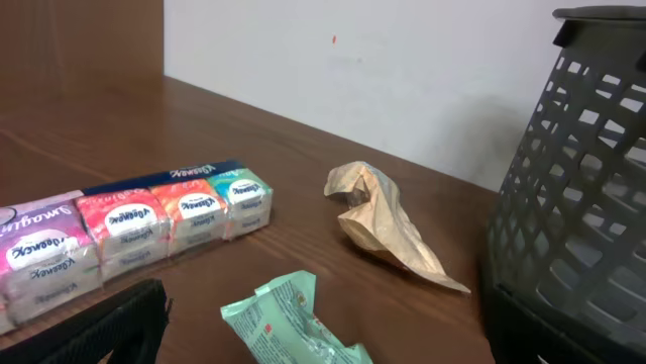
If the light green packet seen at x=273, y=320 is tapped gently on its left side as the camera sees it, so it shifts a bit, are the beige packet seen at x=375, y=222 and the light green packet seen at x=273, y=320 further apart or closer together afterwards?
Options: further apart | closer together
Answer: closer together
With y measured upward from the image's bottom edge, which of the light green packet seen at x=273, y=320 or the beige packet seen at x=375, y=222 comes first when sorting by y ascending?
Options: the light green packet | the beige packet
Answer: the light green packet
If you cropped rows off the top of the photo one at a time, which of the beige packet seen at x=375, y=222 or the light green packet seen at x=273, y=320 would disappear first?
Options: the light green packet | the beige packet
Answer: the beige packet
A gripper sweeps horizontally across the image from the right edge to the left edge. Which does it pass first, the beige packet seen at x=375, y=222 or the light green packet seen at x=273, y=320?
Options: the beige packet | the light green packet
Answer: the beige packet
